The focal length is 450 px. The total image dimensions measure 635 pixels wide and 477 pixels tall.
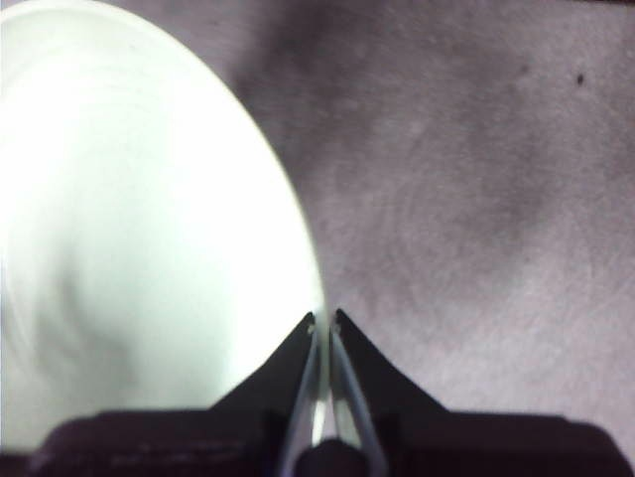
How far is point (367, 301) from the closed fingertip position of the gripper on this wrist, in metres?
0.128

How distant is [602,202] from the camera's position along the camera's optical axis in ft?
0.660

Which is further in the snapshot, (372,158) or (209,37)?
(209,37)

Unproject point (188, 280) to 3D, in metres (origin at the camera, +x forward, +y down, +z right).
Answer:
(0.173, 0.017, -0.053)

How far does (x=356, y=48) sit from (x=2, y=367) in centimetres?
23.6

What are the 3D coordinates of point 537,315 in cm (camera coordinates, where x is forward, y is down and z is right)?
(21.7, 3.8, 10.2)

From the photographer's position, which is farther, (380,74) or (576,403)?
(380,74)

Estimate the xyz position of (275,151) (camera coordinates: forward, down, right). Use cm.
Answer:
(28.1, -5.4, -3.2)

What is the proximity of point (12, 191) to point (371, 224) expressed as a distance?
17.4 cm

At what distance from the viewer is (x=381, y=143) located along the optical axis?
24.8 cm

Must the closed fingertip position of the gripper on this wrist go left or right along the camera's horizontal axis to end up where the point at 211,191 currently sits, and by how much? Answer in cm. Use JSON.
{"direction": "left", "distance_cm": 4.1}

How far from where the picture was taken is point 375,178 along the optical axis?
0.251 metres

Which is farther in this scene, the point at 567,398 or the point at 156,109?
the point at 567,398

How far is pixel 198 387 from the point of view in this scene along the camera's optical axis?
6.86 inches

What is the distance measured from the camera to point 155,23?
0.319 meters

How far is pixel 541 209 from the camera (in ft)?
0.699

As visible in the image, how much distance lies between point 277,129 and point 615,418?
233mm

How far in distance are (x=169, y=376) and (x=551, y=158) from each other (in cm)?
19.4

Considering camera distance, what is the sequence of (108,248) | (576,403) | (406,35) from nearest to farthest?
(108,248) → (576,403) → (406,35)

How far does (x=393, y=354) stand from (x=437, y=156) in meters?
0.112

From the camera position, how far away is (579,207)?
8.10 inches

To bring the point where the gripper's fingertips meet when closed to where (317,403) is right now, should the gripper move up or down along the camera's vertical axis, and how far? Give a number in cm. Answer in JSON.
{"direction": "down", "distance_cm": 1.8}

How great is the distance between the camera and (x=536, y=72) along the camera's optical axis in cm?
21.0

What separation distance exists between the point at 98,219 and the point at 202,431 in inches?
6.17

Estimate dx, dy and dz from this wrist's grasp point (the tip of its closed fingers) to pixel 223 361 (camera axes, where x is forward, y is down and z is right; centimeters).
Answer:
(3.4, 2.1, -3.8)

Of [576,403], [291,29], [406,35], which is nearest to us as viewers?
[576,403]

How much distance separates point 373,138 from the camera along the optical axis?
25.0cm
